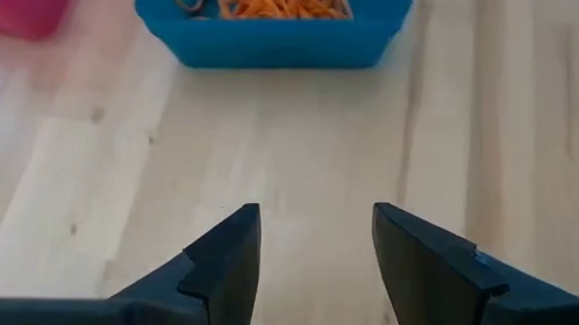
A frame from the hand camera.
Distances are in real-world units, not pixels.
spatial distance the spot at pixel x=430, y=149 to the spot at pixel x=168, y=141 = 7.8 inches
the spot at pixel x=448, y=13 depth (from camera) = 12.5 inches
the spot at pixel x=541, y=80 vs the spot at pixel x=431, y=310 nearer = the spot at pixel x=431, y=310
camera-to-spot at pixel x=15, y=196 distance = 11.0 inches
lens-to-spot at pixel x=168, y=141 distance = 11.4 inches
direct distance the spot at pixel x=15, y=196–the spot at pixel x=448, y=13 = 14.8 inches
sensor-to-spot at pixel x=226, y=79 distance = 12.0 inches
